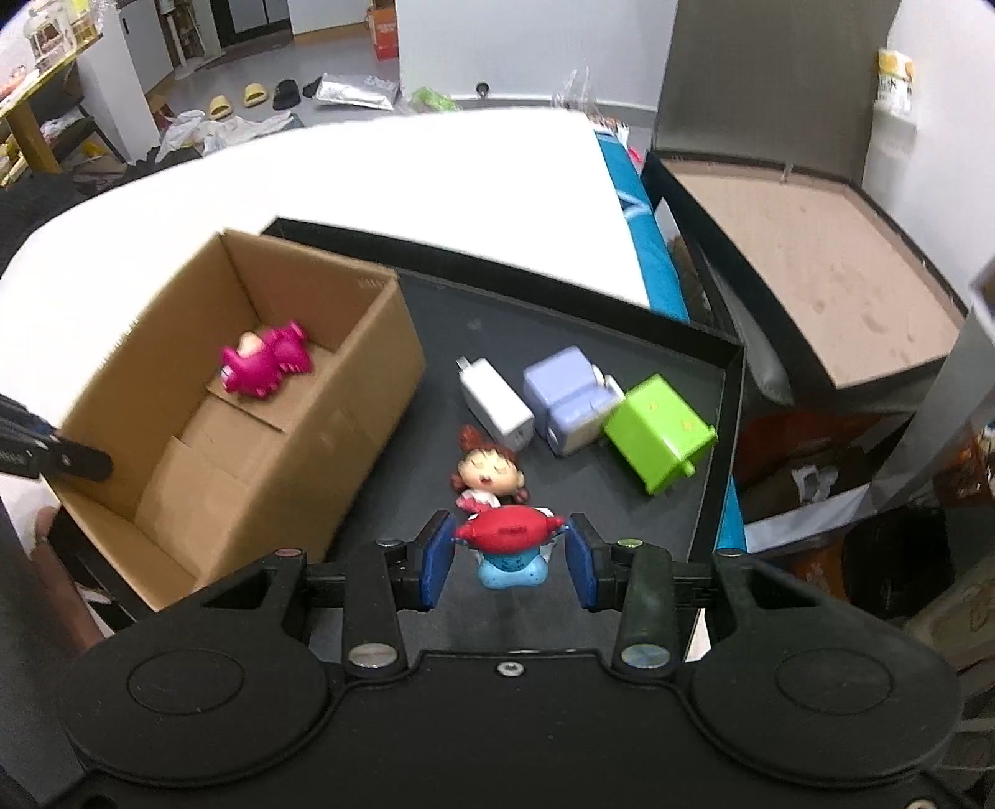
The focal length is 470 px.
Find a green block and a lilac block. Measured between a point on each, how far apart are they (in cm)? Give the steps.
Green block: at (658, 435), depth: about 25.2 cm
Lilac block: at (572, 404), depth: about 26.7 cm
Difference in the image plane: about 5.1 cm
Depth difference = 26.7 - 25.2 = 1.5 cm
Straight-line distance = sqrt(difference in the image plane^2 + depth difference^2) = sqrt(5.1^2 + 1.5^2) = 5.3 cm
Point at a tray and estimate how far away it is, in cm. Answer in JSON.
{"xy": [714, 472], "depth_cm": 28.2}
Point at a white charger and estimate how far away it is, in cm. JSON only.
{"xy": [494, 401], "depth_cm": 27.4}
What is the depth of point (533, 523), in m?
0.129
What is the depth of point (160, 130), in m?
1.374
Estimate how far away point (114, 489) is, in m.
0.218
